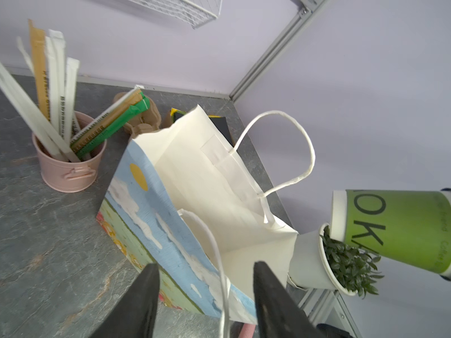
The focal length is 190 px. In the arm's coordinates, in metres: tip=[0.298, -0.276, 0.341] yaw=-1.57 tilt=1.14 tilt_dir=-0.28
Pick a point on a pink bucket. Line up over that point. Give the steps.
Pink bucket: at (66, 176)
Where the gripper would land: (99, 297)
Error right in the image ~ -0.101 m
Error up in the image ~ 0.147 m
Image right, in the arm's axes = (cos(yaw), sin(yaw)) = (cos(-1.57), sin(-1.57)) = (0.001, -1.000)
Image up, in the arm's axes = (-sin(yaw), cos(yaw)) = (1.000, 0.001)
Move = error right * image right + error up * image up = -0.101 * (0.001, -1.000) + 0.147 * (1.000, 0.001) = (0.147, 0.101) m
New position = tip + move = (0.298, -0.276) + (0.147, 0.101) = (0.445, -0.175) m
Length of the move = sqrt(0.147**2 + 0.101**2) = 0.178 m
Lined up before moving (within 0.02 m)? 0.178 >= 0.02, so no
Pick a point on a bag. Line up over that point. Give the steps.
Bag: at (217, 187)
Where the gripper would land: (99, 297)
Error right in the image ~ 0.093 m
Error up in the image ~ 0.122 m
Image right, in the arm's axes = (cos(yaw), sin(yaw)) = (cos(-1.57), sin(-1.57)) = (0.001, -1.000)
Image up, in the arm's axes = (-sin(yaw), cos(yaw)) = (1.000, 0.001)
Move = error right * image right + error up * image up = 0.093 * (0.001, -1.000) + 0.122 * (1.000, 0.001) = (0.122, -0.093) m
New position = tip + move = (0.298, -0.276) + (0.122, -0.093) = (0.420, -0.369) m
Length of the move = sqrt(0.122**2 + (-0.093)**2) = 0.153 m
Lined up before moving (within 0.02 m)? 0.153 >= 0.02, so no
